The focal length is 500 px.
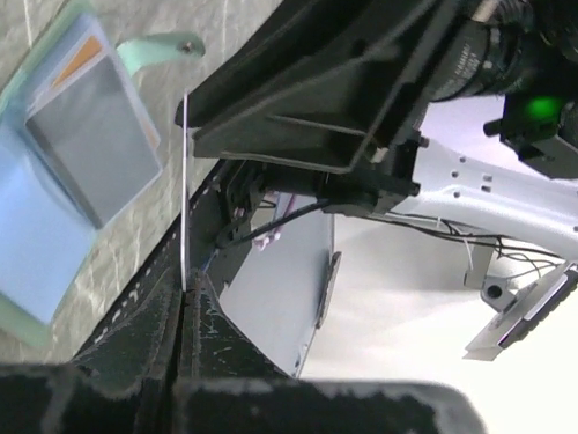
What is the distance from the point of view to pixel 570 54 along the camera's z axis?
0.856ft

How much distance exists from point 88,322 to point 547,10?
29.3 cm

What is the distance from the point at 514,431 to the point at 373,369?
0.348m

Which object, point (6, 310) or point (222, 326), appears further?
point (6, 310)

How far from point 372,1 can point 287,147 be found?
7.1cm

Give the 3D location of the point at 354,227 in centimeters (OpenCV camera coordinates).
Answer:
(14.7, 2.5, 121.0)

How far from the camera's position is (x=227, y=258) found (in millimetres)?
484

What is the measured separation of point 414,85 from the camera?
0.761ft

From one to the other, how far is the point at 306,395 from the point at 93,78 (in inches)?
9.41

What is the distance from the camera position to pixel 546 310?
73.7 centimetres

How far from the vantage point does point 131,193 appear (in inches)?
11.27

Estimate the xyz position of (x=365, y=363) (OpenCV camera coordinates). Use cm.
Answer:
(20.7, 40.8, 143.0)

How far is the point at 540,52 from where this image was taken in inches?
10.59

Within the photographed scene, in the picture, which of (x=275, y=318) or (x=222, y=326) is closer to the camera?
(x=222, y=326)

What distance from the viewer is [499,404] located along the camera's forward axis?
1.268m

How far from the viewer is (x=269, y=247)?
62.1 centimetres

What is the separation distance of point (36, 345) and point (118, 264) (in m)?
0.080

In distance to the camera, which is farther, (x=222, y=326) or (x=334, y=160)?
(x=334, y=160)

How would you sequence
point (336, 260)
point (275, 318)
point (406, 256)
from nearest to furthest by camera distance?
1. point (275, 318)
2. point (336, 260)
3. point (406, 256)

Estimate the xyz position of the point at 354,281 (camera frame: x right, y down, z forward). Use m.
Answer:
(0.161, 0.166, 1.317)

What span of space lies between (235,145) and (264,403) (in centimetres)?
19.7

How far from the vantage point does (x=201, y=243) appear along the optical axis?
1.403 ft

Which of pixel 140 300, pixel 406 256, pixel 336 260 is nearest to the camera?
pixel 140 300
